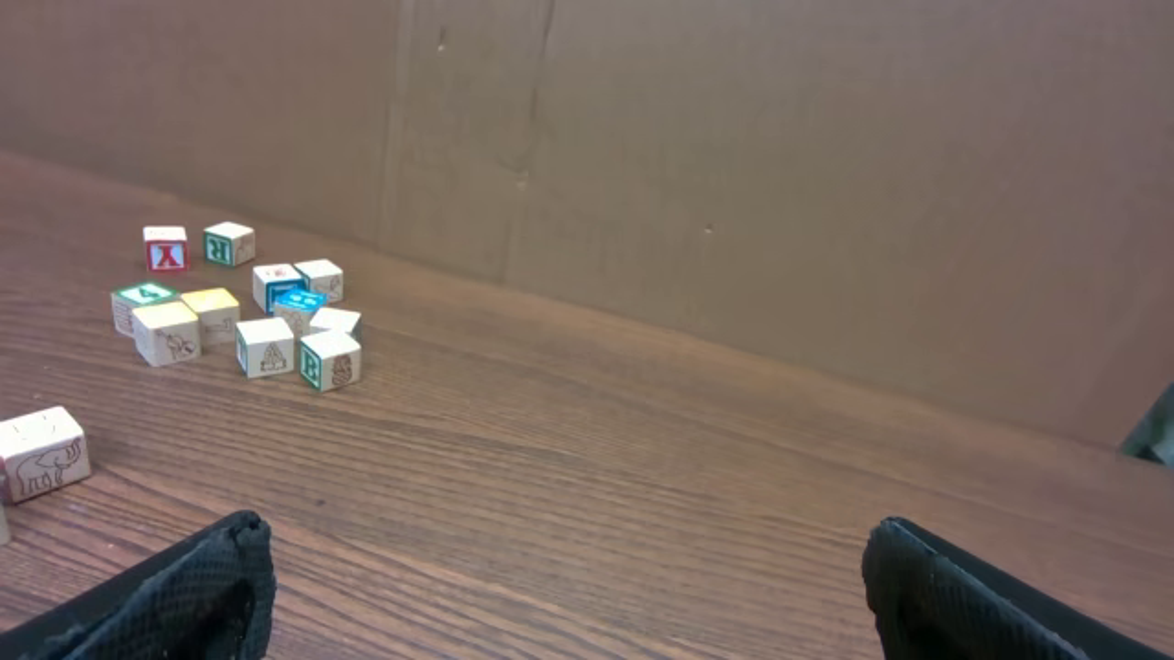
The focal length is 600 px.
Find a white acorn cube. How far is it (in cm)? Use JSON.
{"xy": [43, 439], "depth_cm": 28.3}
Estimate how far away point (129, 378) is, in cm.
38.0
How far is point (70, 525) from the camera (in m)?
0.280
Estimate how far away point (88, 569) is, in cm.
26.3
